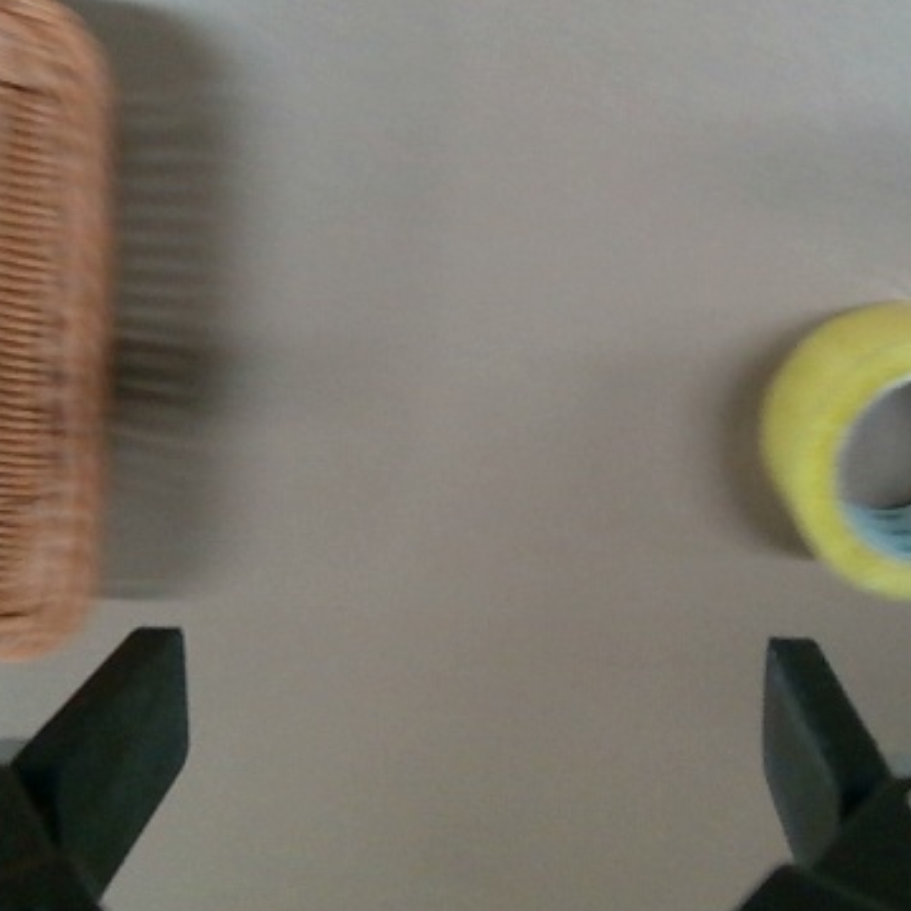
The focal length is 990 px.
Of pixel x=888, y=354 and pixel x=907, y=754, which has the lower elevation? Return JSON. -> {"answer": "pixel x=907, y=754"}
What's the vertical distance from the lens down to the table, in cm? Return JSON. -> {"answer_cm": 39}
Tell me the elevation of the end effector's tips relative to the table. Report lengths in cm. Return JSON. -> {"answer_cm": 24}
